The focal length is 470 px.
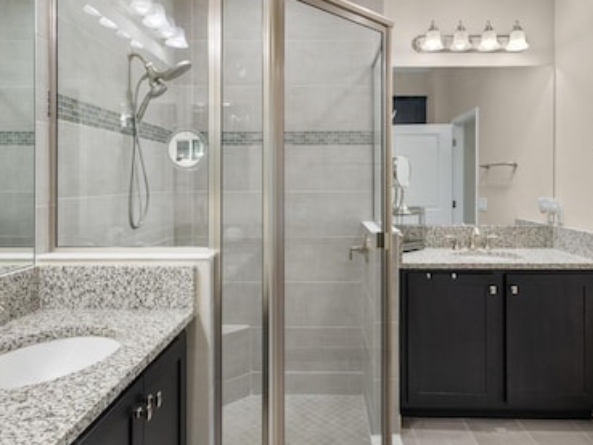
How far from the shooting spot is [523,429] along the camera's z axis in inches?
103

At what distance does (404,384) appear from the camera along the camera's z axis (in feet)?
8.70

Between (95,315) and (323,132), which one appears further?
(323,132)

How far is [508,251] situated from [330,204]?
1.51 meters

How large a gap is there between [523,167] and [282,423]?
2.15m

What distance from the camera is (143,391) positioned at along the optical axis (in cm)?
132

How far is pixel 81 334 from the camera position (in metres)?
1.50

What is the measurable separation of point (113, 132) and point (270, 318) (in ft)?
3.03

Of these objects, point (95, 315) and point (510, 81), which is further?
point (510, 81)

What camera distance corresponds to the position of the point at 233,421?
5.91ft

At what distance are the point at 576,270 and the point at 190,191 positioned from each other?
208 cm

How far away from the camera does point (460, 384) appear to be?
265 centimetres

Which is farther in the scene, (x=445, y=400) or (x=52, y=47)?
(x=445, y=400)

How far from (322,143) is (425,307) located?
1172 millimetres

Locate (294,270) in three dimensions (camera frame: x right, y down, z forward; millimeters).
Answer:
(-4, 186, 1928)

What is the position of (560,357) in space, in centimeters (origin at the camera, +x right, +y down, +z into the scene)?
(142, 72, 260)

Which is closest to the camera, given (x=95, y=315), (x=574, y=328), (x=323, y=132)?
(x=95, y=315)

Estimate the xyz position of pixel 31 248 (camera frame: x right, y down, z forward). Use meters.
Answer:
(-0.91, 0.08, 1.67)

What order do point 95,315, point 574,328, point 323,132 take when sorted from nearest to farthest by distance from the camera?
point 95,315 → point 323,132 → point 574,328

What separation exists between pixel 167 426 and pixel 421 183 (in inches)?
79.2

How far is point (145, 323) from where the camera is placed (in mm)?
1544

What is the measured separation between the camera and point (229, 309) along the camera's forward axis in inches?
70.3

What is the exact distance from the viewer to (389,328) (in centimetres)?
235
